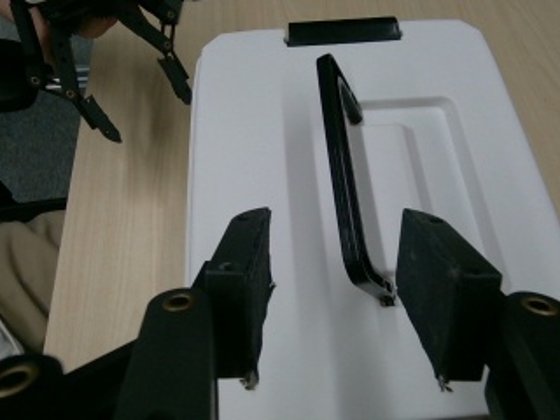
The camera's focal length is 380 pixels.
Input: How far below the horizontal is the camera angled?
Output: About 65 deg.
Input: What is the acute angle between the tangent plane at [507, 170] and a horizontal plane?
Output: About 1 deg.
